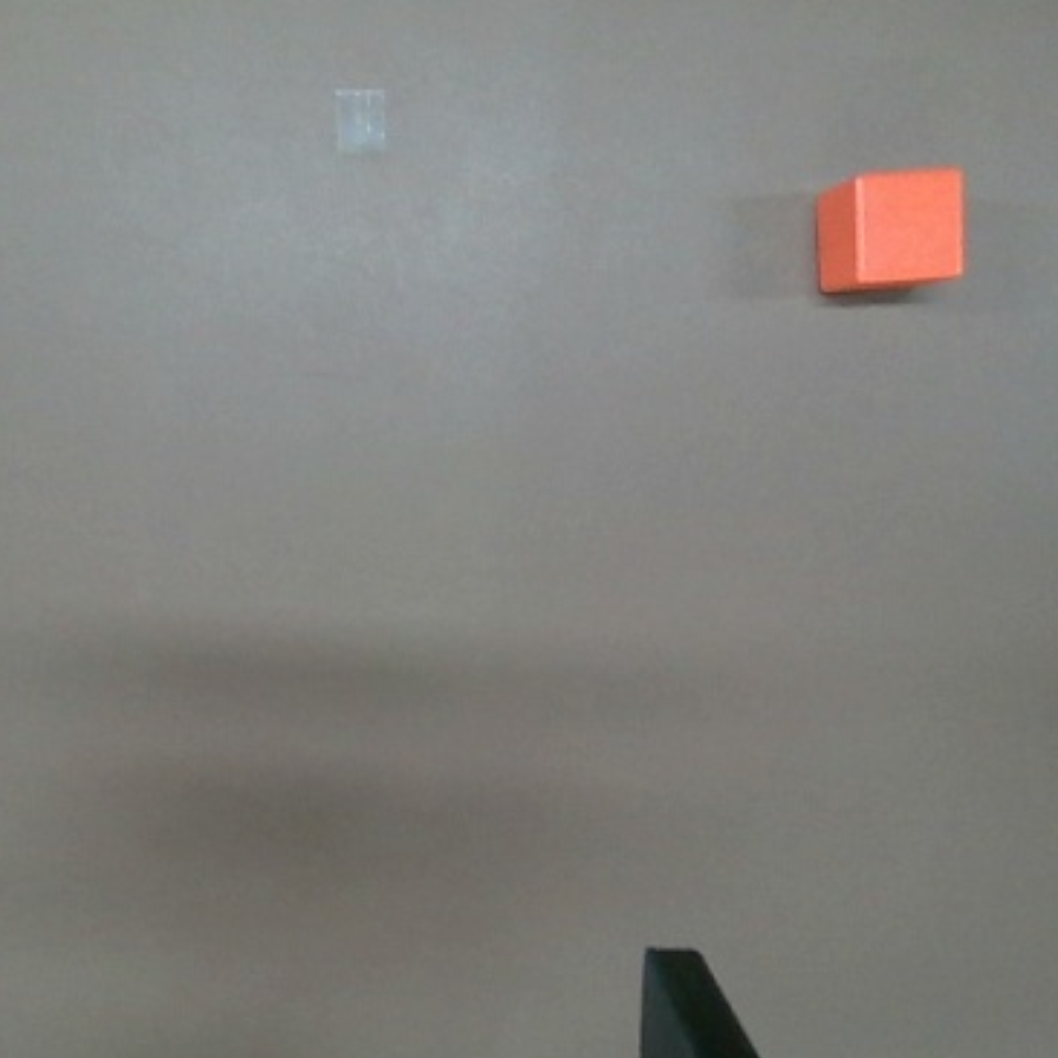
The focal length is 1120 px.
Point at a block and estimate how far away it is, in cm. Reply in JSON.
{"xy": [888, 229], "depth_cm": 51.4}
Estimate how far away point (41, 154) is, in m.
0.55
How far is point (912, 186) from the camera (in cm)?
51.1
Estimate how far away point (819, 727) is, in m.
0.59
